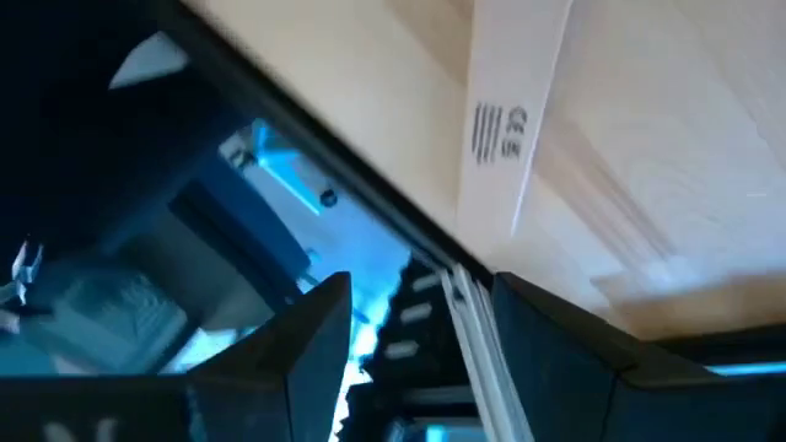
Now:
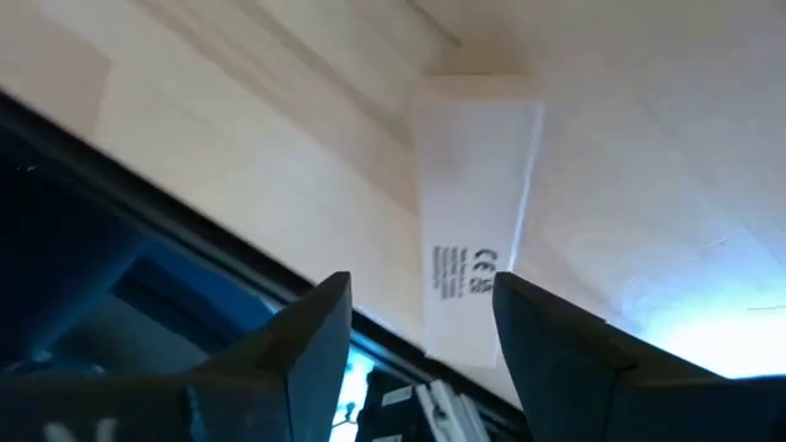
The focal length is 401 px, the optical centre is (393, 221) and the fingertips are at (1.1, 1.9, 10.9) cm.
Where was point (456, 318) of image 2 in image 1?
[485, 188]
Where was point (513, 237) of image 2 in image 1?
[541, 104]
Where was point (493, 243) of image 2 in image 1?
[524, 102]
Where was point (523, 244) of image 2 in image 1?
[548, 114]
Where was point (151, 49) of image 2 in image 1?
out of view
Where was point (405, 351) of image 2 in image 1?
[435, 233]
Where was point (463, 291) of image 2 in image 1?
[496, 156]
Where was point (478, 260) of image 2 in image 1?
[510, 121]
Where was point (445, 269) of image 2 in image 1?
[482, 131]
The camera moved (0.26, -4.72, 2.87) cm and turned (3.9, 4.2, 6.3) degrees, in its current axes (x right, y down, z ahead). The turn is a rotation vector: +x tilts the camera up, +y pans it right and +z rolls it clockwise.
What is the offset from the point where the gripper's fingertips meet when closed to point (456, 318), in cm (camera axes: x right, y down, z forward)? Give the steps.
In image 1: (485, 188)
Lens distortion: small
Corrected for the turn = (485, 188) rotated by (-3.9, -4.2, -6.3) degrees = (452, 207)
Shift in y = 207 - 318 = -111 px
Pixels from centre = 207 - 221 = -14 px
Depth = (focal length * move down - pixels from centre * move ahead) / shift = (401 * (-4.72) - (-14) * 2.87) / (-111) = (-1892.72 - (-40.18)) / (-111) = -1852.54 / (-111) = 16.7 cm
Right of the camera = (x - centre x) * depth / focal length = (456 - 393) * 16.7 / 401 = 2.6 cm
Down from the camera = (y - centre y) * depth / focal length = (318 - 221) * 16.7 / 401 = 4.0 cm
From the fingertips = (right, down, depth) - fingertips = (2.6, 4.0, 16.7) - (1.1, 1.9, 10.9) = (1.5, 2.1, 5.8) cm
Between the fingers? no
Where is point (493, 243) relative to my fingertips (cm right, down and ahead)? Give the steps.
In image 1: (524, 102)
Lens distortion: small
Corrected for the turn = (524, 102) rotated by (-3.9, -4.2, -6.3) degrees = (478, 122)
Shift in y = 122 - 243 = -121 px
Pixels from centre = 122 - 221 = -99 px
Depth = (focal length * move down - pixels from centre * move ahead) / shift = (401 * (-4.72) - (-99) * 2.87) / (-121) = (-1892.72 - (-284.13)) / (-121) = -1608.59 / (-121) = 13.3 cm
Right of the camera = (x - centre x) * depth / focal length = (493 - 393) * 13.3 / 401 = 3.3 cm
Down from the camera = (y - centre y) * depth / focal length = (243 - 221) * 13.3 / 401 = 0.7 cm
From the fingertips = (right, down, depth) - fingertips = (3.3, 0.7, 13.3) - (1.1, 1.9, 10.9) = (2.2, -1.2, 2.4) cm
Between the fingers? no
